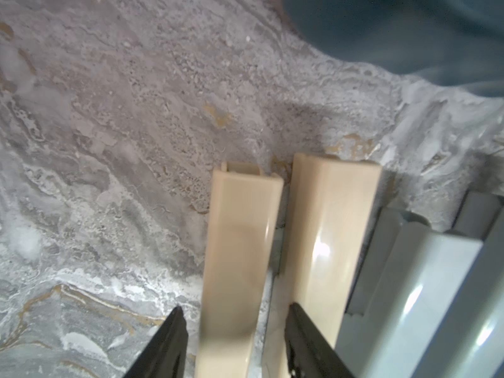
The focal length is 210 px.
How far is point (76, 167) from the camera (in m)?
0.105
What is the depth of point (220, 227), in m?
0.081
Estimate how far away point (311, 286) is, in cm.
9.4
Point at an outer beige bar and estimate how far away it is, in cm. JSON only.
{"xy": [239, 249], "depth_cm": 8.4}
